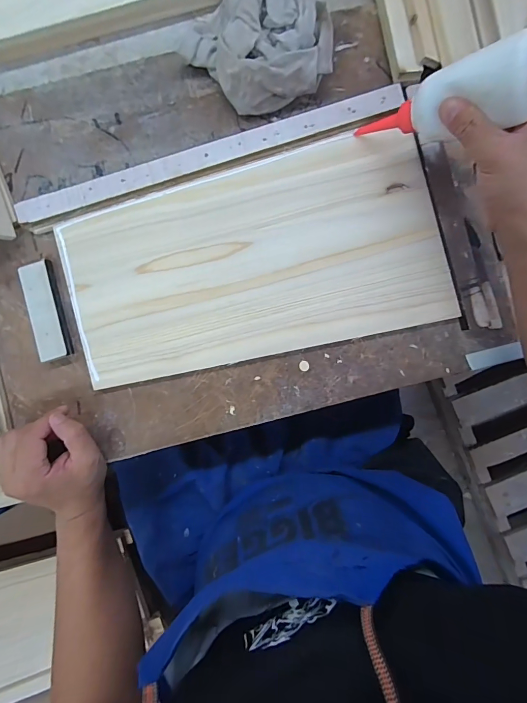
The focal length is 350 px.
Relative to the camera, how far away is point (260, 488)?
467 millimetres

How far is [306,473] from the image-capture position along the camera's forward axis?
46.9cm

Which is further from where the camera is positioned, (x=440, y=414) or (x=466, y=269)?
(x=440, y=414)

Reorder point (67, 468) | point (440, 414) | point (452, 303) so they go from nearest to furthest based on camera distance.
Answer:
point (67, 468), point (452, 303), point (440, 414)

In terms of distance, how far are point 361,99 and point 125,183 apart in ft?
0.94

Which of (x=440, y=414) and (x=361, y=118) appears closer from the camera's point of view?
(x=361, y=118)

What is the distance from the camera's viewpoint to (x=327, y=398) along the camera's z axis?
408 mm

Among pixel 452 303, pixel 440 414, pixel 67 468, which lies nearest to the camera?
pixel 67 468

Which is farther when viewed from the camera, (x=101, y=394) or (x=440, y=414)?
(x=440, y=414)

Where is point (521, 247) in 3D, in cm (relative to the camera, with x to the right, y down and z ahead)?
(23.0, -9.2, 31.1)

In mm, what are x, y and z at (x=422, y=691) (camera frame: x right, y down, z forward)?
(148, 316, 324)

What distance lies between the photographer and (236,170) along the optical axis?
400mm

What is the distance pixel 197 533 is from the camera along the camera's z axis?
48.4cm

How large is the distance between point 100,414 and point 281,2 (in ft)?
1.58

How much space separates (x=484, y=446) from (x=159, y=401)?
1.00m

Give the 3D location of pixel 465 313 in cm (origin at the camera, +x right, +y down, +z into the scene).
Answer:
(22.9, -4.3, 39.4)

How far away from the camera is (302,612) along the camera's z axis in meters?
0.27

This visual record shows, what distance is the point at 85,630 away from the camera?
0.37 metres

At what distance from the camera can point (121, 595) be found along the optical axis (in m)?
0.40

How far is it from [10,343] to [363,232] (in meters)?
0.43

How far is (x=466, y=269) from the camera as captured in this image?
39.1 cm

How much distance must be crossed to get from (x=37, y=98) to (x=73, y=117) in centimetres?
5.3

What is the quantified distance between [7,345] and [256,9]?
1.489 ft
